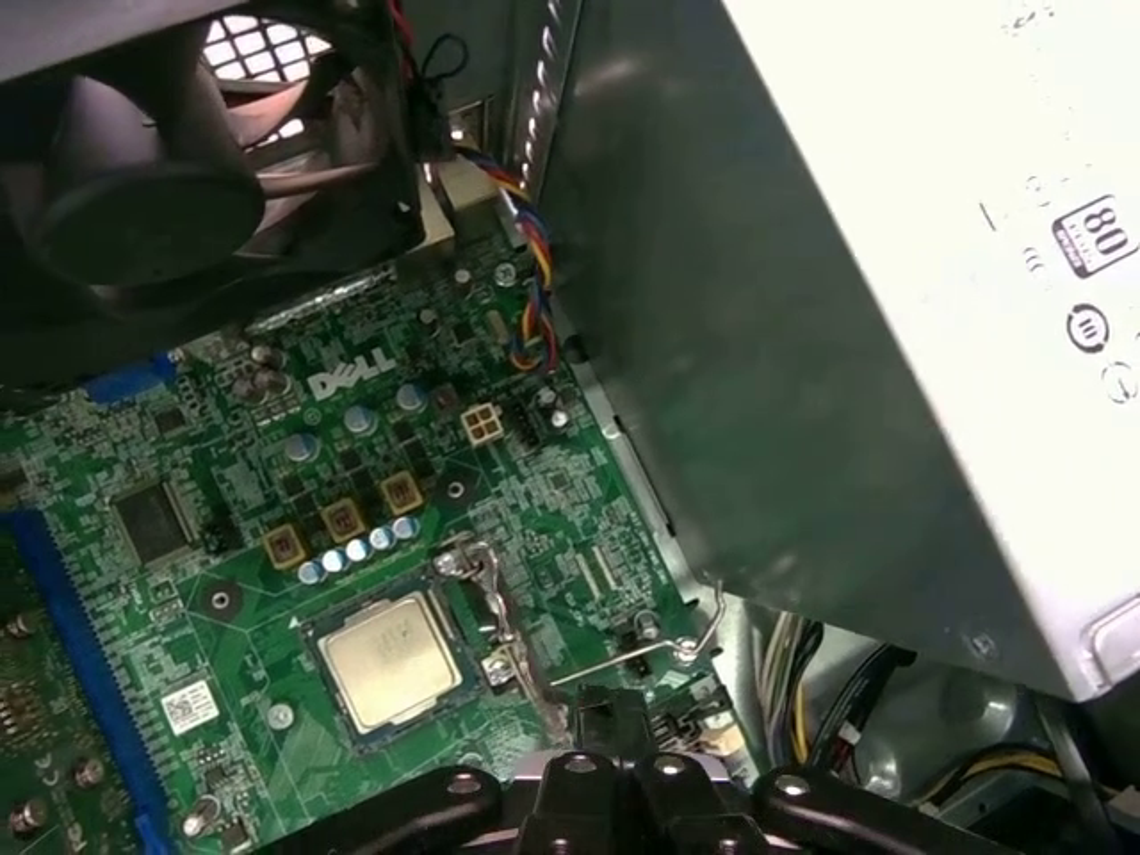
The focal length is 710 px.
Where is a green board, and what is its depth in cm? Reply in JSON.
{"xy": [207, 631], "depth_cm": 20.4}
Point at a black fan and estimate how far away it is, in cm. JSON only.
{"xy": [155, 227], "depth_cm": 11.8}
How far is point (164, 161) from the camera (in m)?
0.11
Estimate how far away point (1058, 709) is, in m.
0.17
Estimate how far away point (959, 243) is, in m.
0.09
